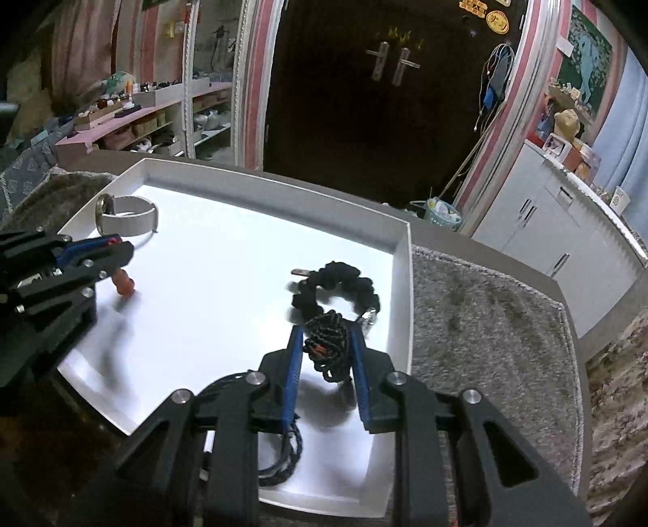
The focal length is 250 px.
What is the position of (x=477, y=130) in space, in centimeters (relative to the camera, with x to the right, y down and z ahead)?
(97.8, -86.8, 120.3)

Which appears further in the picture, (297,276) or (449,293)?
(449,293)

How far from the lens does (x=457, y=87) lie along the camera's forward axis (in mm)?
1055

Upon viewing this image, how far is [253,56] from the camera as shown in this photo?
3.283ft

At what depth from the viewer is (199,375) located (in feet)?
0.452

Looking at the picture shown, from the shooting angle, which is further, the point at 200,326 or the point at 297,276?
the point at 297,276

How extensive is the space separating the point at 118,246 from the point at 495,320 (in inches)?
13.43

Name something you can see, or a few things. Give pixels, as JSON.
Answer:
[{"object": "dark braided cord bracelet", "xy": [327, 345]}]

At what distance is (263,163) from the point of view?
175.5cm

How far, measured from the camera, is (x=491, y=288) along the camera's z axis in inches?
9.65

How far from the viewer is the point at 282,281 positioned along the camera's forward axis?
202 mm

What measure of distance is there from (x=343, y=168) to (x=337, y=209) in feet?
5.114

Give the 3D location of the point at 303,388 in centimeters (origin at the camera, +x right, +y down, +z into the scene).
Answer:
(-1.4, 7.9, 14.8)

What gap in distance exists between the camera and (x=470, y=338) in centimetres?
19.8

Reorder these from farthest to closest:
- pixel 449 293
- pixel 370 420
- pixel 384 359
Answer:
pixel 449 293, pixel 384 359, pixel 370 420

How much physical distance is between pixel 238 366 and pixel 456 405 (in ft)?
0.439

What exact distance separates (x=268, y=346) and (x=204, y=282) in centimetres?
7.6

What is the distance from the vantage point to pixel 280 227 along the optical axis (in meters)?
0.244
